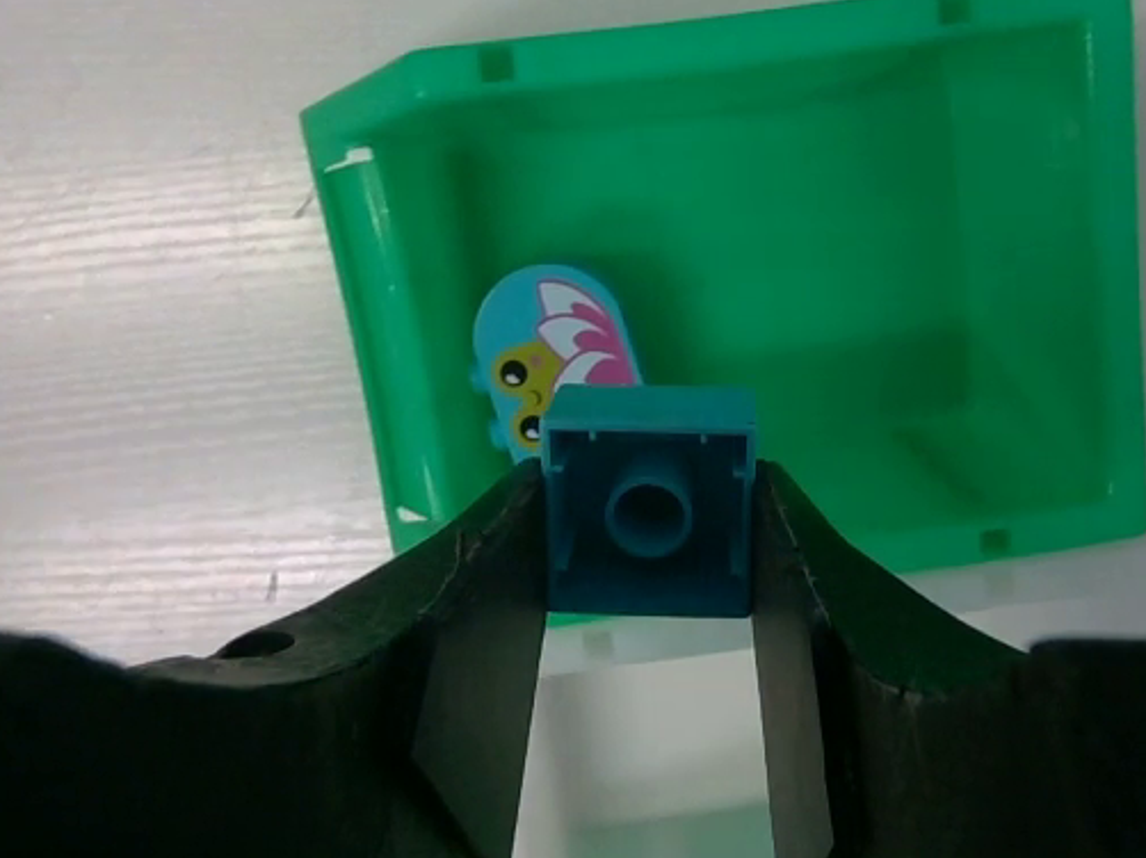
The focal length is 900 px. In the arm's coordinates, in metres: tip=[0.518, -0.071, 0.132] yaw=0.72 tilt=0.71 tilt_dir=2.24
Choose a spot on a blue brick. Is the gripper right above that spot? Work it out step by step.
Blue brick: at (649, 503)
Spot straight below the gripper: (649, 480)
Offset right in the picture ≈ 0.000 m
Offset up in the picture ≈ 0.000 m
Picture right, in the arm's axes = (cos(yaw), sin(yaw)) = (cos(0.72), sin(0.72)) = (0.752, 0.659)
Picture up, in the arm's axes = (-sin(yaw), cos(yaw)) = (-0.659, 0.752)
Move = offset right · picture right + offset up · picture up = 0.000 · (0.752, 0.659) + 0.000 · (-0.659, 0.752) = (0.000, 0.000) m
Goal = tip + move = (0.518, -0.071) + (0.000, 0.000) = (0.518, -0.071) m
Length of the move = √(0.000² + 0.000²) = 0.000 m
Lined up (within 0.02 m)? 0.000 < 0.02, so yes
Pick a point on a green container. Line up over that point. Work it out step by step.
Green container: at (850, 126)
Spot straight below the gripper: (649, 480)
Offset right in the picture ≈ 0.056 m
Offset up in the picture ≈ 0.068 m
Picture right, in the arm's axes = (cos(yaw), sin(yaw)) = (cos(0.72), sin(0.72)) = (0.752, 0.659)
Picture up, in the arm's axes = (-sin(yaw), cos(yaw)) = (-0.659, 0.752)
Move = offset right · picture right + offset up · picture up = 0.056 · (0.752, 0.659) + 0.068 · (-0.659, 0.752) = (-0.003, 0.088) m
Goal = tip + move = (0.518, -0.071) + (-0.003, 0.088) = (0.515, 0.017) m
Length of the move = √((-0.003)² + 0.088²) = 0.088 m
Lined up already (within 0.02 m)? 0.088 ≥ 0.02, so no
